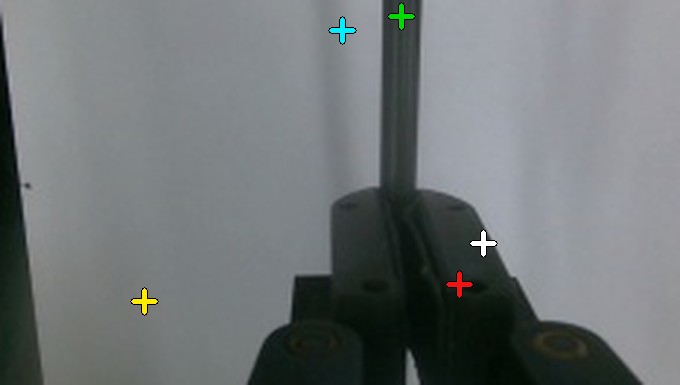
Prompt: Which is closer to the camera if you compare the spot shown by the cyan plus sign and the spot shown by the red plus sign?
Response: The spot shown by the red plus sign

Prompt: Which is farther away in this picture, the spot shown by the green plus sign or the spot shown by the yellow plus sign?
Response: The spot shown by the yellow plus sign

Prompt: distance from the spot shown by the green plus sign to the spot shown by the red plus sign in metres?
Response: 0.046 m

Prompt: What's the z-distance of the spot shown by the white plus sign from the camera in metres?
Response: 0.089 m

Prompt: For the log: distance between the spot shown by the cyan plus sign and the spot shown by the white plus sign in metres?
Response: 0.095 m

